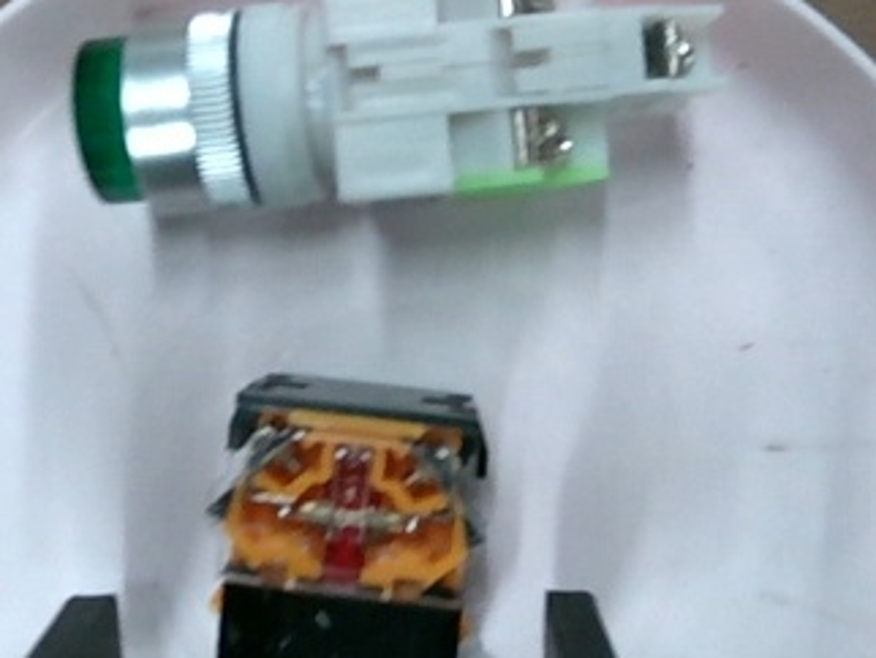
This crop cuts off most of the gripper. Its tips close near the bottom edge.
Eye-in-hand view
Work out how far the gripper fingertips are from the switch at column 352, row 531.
The fingertips are 33 mm from the switch at column 352, row 531.
